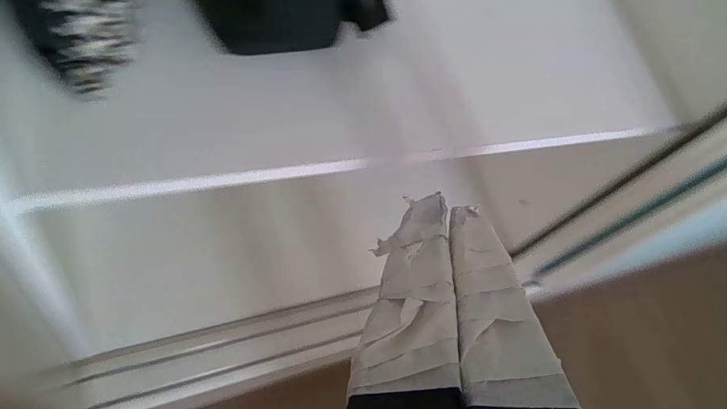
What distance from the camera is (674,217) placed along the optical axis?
0.747 m

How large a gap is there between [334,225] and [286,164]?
506mm

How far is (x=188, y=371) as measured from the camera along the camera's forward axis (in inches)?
29.49

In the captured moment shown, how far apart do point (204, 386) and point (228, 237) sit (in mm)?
242

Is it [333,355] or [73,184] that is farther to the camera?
[333,355]

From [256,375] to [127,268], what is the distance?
9.93 inches

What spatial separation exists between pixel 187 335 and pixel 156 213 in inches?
8.14

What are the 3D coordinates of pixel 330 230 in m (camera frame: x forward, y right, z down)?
(0.944, -0.058, 0.048)

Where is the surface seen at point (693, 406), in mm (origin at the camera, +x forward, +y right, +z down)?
(1133, 775, 473)

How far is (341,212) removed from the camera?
3.186 feet

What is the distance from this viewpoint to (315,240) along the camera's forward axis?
924 millimetres

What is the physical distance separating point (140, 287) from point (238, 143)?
17.47 inches

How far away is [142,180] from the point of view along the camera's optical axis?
0.398 meters

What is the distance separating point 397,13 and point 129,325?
1.852 feet

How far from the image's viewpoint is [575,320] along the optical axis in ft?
3.700

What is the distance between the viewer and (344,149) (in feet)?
1.580

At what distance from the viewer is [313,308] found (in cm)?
86.2

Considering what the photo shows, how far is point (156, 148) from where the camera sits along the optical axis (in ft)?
1.367

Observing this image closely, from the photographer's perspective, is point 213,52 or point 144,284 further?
point 144,284

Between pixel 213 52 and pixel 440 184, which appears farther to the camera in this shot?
pixel 440 184

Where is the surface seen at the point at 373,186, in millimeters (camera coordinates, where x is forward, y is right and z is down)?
(1023, 22, -34)
